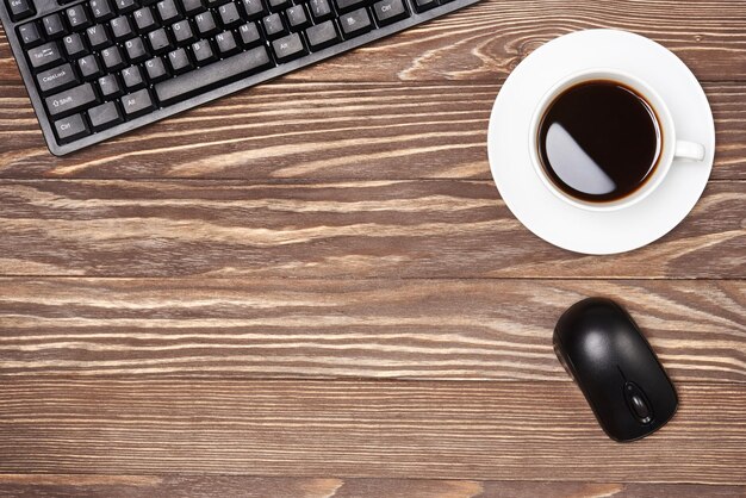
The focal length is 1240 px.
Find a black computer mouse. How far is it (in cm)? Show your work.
Position in the image: (615, 368)
Edge pixels: (574, 304), (653, 431)
Size in pixels = sqrt((653 - 574)^2 + (431 - 304)^2) = 150 px
Actual size: about 11.0 cm
Distance from the camera = focal length * actual size / size in pixels = 1240 * 11.0 / 150 = 90.9 cm
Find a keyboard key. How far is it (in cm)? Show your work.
Position in the image: (212, 75)
Edge pixels: (157, 95), (268, 55)
Size in pixels = sqrt((268 - 157)^2 + (95 - 55)^2) = 118 px
Actual size: about 8.7 cm
Distance from the camera = focal length * actual size / size in pixels = 1240 * 8.7 / 118 = 91.4 cm
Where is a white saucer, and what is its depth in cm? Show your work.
Position in the image: (559, 211)
Edge pixels: (549, 242), (647, 39)
Size in pixels = sqrt((647 - 549)^2 + (242 - 39)^2) = 225 px
Actual size: about 16.6 cm
Distance from the camera = focal length * actual size / size in pixels = 1240 * 16.6 / 225 = 91.5 cm
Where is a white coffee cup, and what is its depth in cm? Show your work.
Position in the image: (665, 142)
Edge pixels: (532, 120), (704, 156)
Size in pixels = sqrt((704 - 532)^2 + (156 - 120)^2) = 176 px
Actual size: about 12.5 cm
Distance from the camera = focal length * actual size / size in pixels = 1240 * 12.5 / 176 = 88.1 cm
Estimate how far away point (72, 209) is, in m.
0.95
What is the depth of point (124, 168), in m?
0.94
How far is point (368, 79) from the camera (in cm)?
93.8
